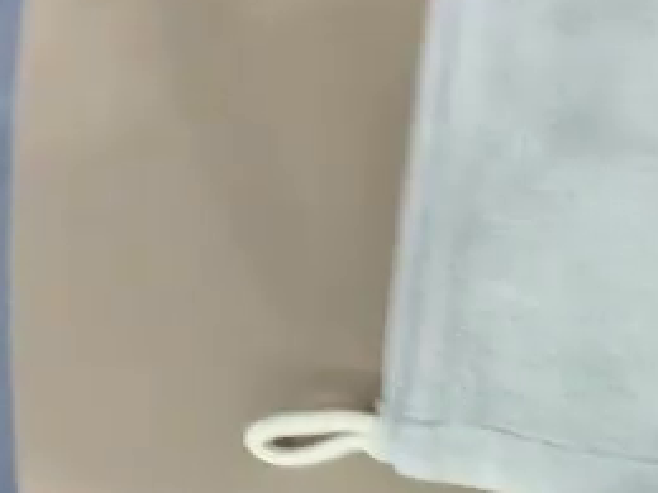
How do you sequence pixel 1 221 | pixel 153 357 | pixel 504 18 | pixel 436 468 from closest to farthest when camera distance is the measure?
pixel 504 18 < pixel 436 468 < pixel 153 357 < pixel 1 221

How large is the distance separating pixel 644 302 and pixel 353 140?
0.08 meters

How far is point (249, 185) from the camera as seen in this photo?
0.785 feet

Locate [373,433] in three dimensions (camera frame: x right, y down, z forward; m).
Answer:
(0.011, 0.049, 0.237)

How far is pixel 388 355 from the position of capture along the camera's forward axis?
23.3cm

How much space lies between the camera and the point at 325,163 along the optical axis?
23.1cm

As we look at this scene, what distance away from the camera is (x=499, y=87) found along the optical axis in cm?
21.2

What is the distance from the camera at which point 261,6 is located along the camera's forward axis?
230 mm

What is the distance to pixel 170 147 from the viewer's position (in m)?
0.24

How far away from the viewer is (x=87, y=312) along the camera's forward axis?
0.26 m

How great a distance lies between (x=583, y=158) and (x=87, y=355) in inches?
6.00

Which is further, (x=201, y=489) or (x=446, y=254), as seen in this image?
(x=201, y=489)

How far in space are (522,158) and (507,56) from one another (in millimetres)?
24

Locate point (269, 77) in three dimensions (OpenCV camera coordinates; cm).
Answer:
(-1.6, -4.3, 23.2)

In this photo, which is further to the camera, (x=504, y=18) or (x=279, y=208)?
(x=279, y=208)

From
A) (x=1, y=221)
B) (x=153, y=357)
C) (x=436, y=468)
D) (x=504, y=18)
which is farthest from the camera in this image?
(x=1, y=221)

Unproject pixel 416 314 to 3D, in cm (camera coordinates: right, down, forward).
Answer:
(2.2, 1.7, 22.9)

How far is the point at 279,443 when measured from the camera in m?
0.25

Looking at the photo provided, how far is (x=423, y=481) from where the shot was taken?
23.6cm

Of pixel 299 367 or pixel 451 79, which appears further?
pixel 299 367

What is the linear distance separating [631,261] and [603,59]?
1.89 inches

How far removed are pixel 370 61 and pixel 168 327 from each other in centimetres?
9.2

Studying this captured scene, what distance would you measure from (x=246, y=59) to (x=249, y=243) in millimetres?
48
